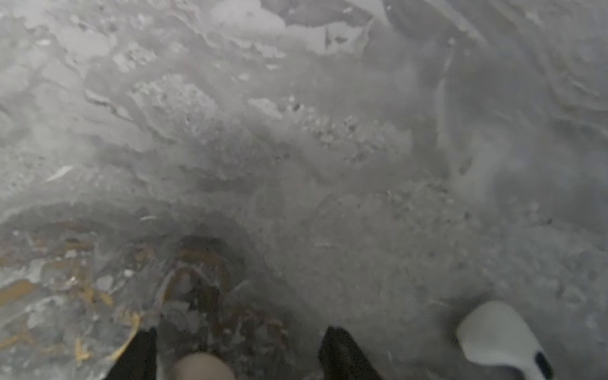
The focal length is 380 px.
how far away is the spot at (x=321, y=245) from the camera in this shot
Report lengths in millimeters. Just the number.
111

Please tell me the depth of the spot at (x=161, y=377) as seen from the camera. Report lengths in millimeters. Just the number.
105

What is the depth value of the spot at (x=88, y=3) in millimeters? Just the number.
99

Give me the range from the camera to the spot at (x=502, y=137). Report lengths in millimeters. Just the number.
119

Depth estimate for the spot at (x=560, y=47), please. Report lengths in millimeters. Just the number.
121

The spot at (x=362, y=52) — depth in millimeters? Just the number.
112

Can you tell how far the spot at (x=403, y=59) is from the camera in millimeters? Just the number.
114

